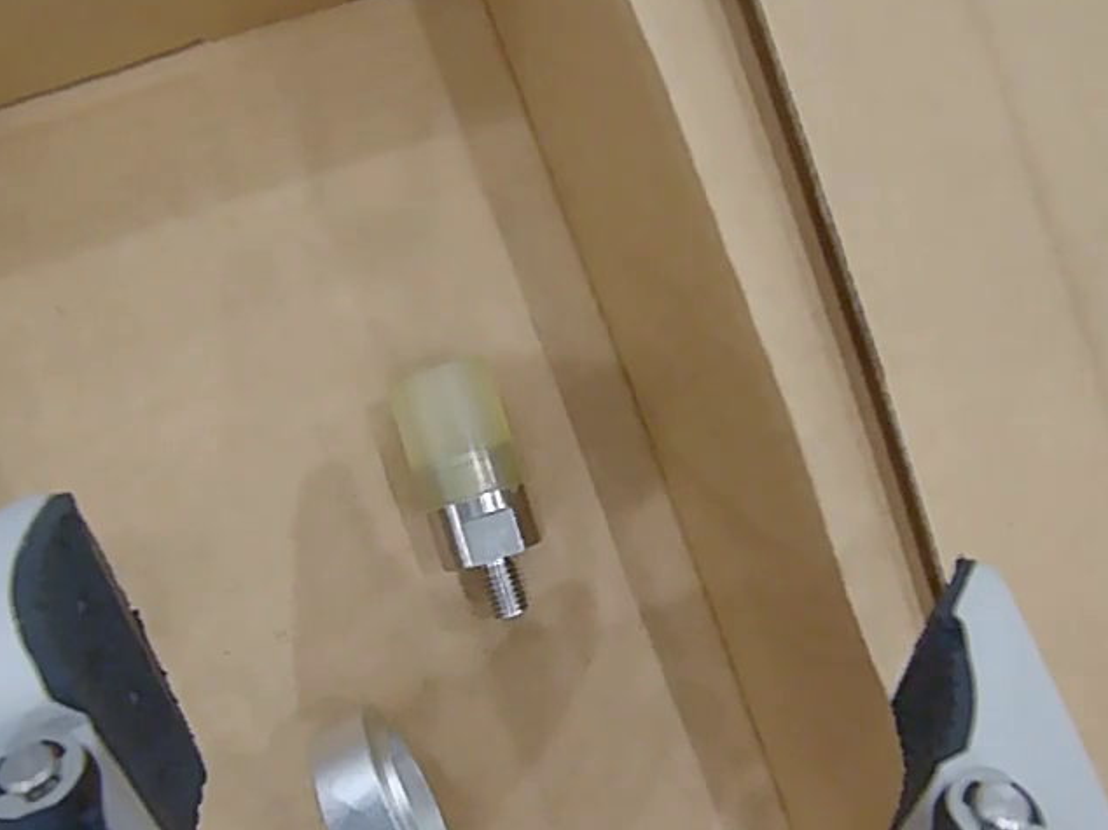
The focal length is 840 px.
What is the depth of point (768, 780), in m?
0.210
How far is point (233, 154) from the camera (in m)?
0.207
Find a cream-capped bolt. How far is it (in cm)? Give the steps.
Position in the image: (448, 409)
Opposite edges: (433, 365), (517, 617)
Apparent size = √((517 − 433)² + (617 − 365)²) = 266 px
Physical size ≈ 6.2 cm
Distance = focal length × physical size / apparent size = 840 × 6.2 / 266 = 19.6 cm
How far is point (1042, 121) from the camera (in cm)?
17.3
